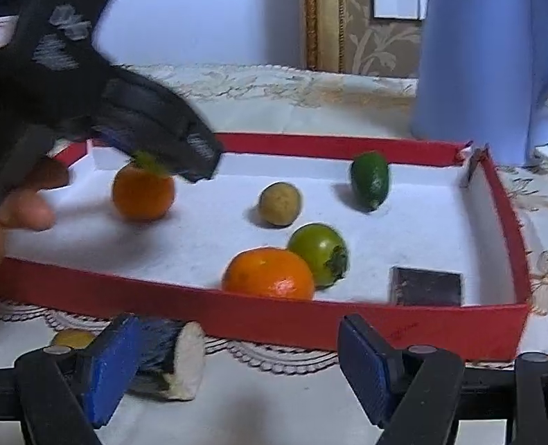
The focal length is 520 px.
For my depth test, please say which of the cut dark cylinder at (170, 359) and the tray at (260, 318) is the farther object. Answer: the tray
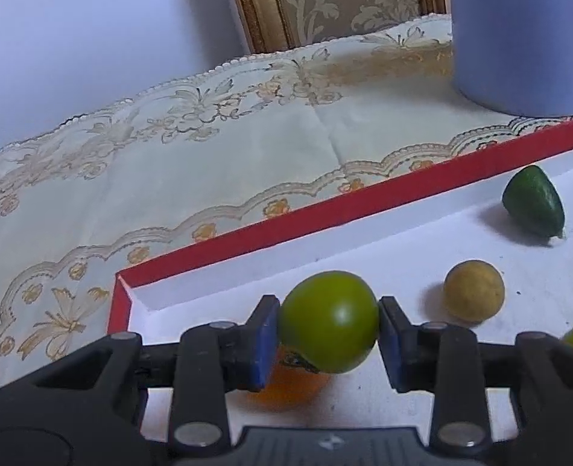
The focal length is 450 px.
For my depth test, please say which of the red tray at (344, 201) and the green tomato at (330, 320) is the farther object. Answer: the red tray
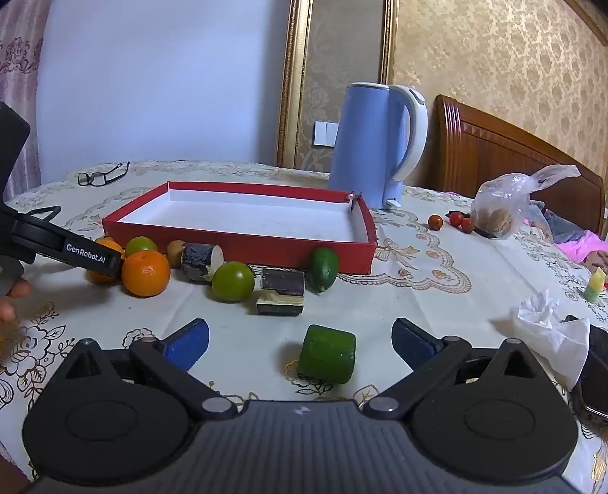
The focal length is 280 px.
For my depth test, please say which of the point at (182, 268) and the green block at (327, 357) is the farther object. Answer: the point at (182, 268)
